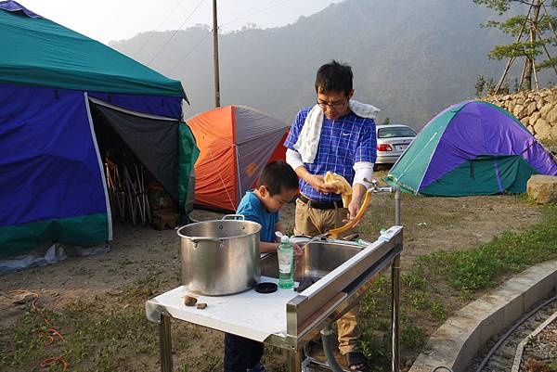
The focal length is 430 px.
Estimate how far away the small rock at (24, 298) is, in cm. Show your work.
Opposite edges: (12, 302), (36, 294)
Actual size ≈ 23.1 cm
Size in pixels = √((36 - 12)² + (302 - 294)²) = 25 px
Distance from the camera = focal length · actual size / size in pixels = 430 · 23.1 / 25 = 397.3 cm
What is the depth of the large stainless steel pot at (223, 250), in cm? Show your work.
Opposite edges: (179, 255), (260, 255)
Actual size ≈ 28.4 cm
Size in pixels = 260 - 179 = 81 px
Distance from the camera = focal length · actual size / size in pixels = 430 · 28.4 / 81 = 150.8 cm
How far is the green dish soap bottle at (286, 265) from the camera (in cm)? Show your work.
Opposite edges: (285, 235), (286, 289)
Actual size ≈ 21.0 cm
Size in pixels = √((286 - 285)² + (289 - 235)²) = 54 px
Distance from the camera = focal length · actual size / size in pixels = 430 · 21.0 / 54 = 167.2 cm
